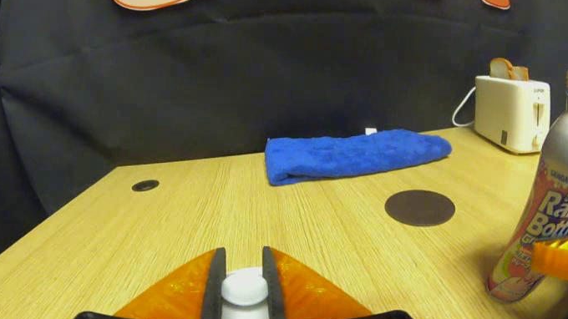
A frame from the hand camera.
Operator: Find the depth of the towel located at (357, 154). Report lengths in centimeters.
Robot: About 47.4 cm
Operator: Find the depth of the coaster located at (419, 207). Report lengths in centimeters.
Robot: About 31.2 cm
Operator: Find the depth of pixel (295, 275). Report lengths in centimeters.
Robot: About 11.8 cm
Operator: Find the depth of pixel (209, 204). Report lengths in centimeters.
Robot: About 39.2 cm
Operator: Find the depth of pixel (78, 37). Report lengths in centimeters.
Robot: About 40.0 cm
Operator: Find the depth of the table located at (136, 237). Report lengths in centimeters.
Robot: About 29.6 cm
